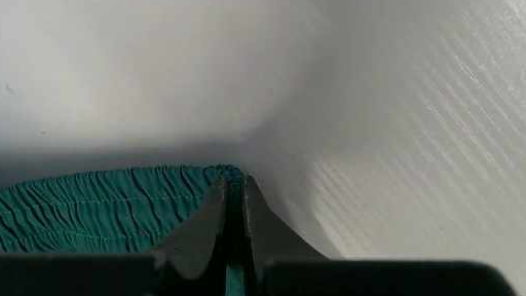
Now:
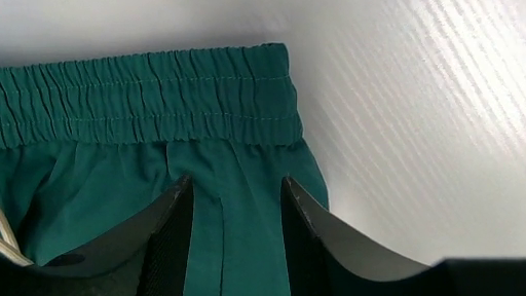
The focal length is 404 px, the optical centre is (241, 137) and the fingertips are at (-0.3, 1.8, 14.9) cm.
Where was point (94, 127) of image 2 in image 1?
[89, 243]
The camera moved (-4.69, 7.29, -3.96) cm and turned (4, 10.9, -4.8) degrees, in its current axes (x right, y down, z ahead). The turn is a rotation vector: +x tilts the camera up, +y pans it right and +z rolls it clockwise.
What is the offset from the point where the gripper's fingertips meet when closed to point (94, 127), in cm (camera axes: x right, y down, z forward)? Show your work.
Same point in image 1: (89, 243)
Lens distortion: small
Without the rotation = (89, 243) rotated by (-4, -10.9, 4.8) degrees = (-22, 268)
Disparity in y = 268 - 127 = 141 px
Pixels from centre = 268 - 137 = 131 px
Depth = (focal length * move down - pixels from centre * move ahead) / disparity = (404 * 7.29 - 131 * (-3.96)) / 141 = (2945.16 - (-518.76)) / 141 = 3463.92 / 141 = 24.6 cm
Right of the camera = (x - centre x) * depth / focal length = (94 - 241) * 24.6 / 404 = -9.0 cm
Down from the camera = (y - centre y) * depth / focal length = (127 - 137) * 24.6 / 404 = -0.6 cm
From the fingertips = (right, down, depth) - fingertips = (-9.0, -0.6, 24.6) - (-0.3, 1.8, 14.9) = (-8.7, -2.4, 9.7) cm
Between the fingers? no
